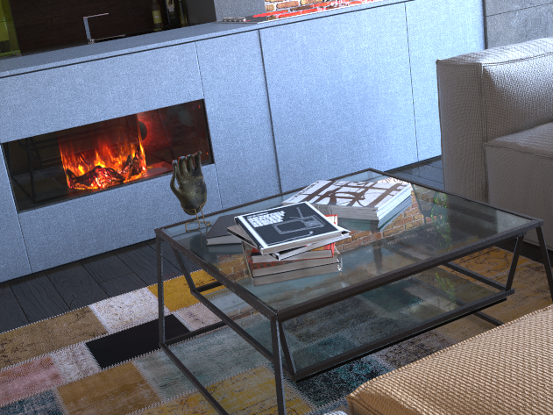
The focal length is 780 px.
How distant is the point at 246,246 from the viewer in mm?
1912

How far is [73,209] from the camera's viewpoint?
10.6 feet

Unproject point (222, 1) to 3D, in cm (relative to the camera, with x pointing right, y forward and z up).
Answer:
(-40, 575, 153)

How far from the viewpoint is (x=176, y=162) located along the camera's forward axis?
2.14m

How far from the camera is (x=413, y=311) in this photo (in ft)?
6.66

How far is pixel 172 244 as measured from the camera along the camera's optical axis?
214 cm

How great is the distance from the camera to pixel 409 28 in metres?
3.81

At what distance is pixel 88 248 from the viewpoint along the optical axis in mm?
3296

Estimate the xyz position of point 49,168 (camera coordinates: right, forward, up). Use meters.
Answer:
(-0.93, 3.17, 0.16)

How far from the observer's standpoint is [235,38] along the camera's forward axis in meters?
3.40

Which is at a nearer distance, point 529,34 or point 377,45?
point 377,45

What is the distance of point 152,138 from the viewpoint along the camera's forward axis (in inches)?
132

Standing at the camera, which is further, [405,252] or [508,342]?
[405,252]

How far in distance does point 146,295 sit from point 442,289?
1171 mm

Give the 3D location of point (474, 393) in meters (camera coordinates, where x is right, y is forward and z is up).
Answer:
(0.33, 1.29, -0.31)

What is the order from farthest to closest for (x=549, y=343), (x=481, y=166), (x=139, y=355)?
1. (x=481, y=166)
2. (x=139, y=355)
3. (x=549, y=343)

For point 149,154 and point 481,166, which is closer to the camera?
point 481,166

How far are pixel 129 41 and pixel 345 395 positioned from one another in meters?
2.12

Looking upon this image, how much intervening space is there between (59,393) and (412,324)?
104cm

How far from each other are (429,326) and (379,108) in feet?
6.79

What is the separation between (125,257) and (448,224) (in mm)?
1682

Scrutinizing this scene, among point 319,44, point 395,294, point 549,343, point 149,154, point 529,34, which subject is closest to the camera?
point 549,343

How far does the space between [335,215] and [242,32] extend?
65.7 inches
